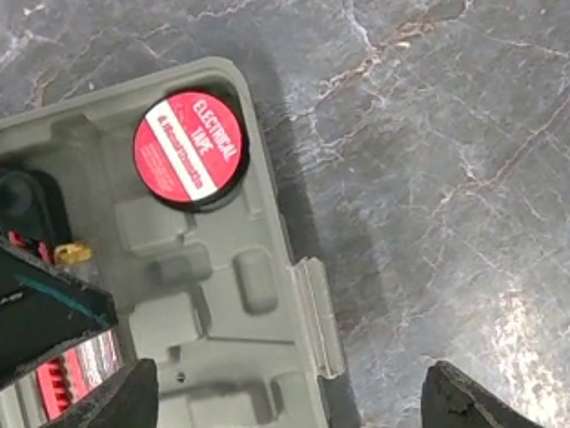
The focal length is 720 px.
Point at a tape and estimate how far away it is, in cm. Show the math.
Position in the image: (190, 150)
Endpoints: (188, 91), (188, 204)
Apparent size = 204 - 91 = 113 px
Real size ~ 4.3 cm
Depth = focal length * real size / apparent size = 720 * 4.3 / 113 = 27.4 cm
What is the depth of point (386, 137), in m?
0.275
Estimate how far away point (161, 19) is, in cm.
28.7
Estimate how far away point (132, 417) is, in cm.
12.7
